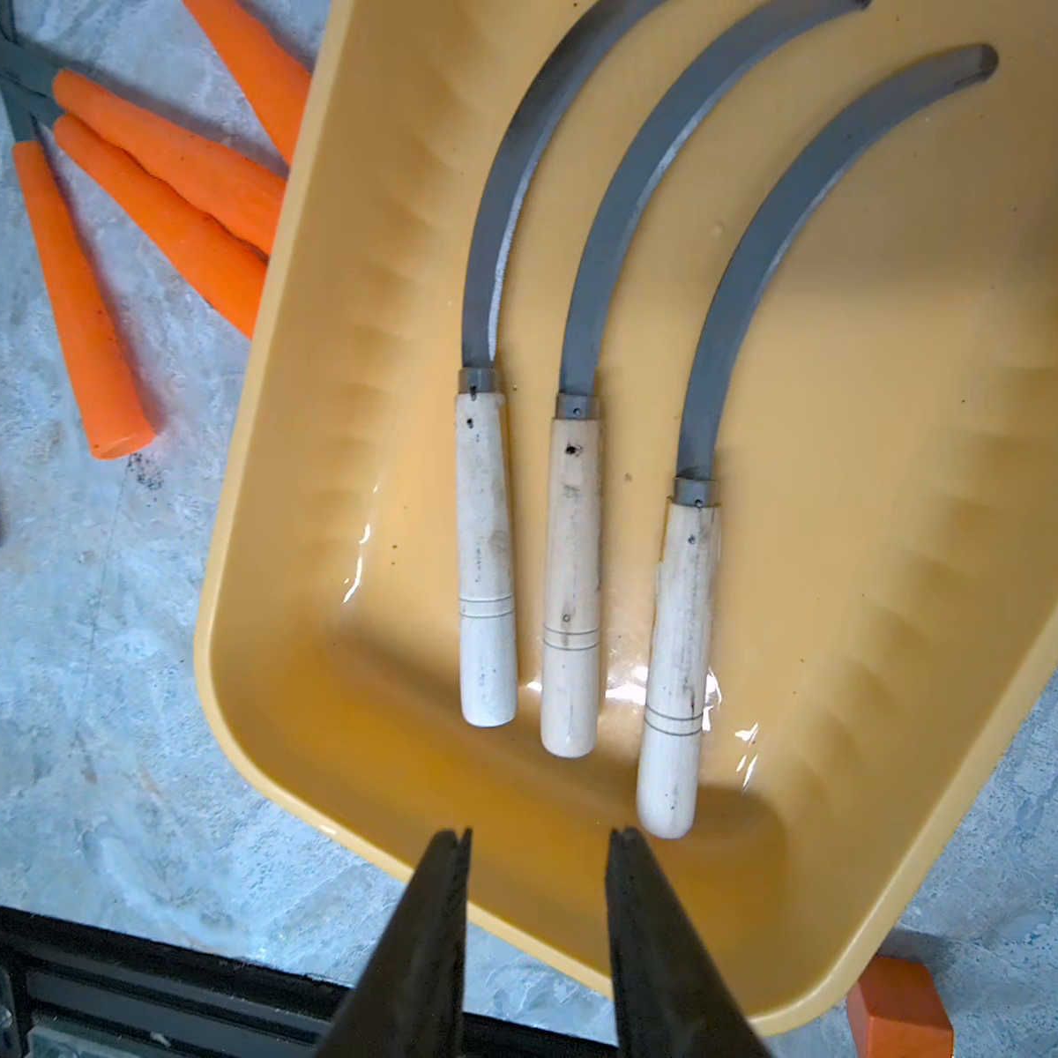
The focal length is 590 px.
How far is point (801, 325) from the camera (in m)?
0.219
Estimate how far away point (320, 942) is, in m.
0.325
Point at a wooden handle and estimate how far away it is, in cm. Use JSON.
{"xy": [677, 681], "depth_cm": 23.0}
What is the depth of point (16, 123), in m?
0.286
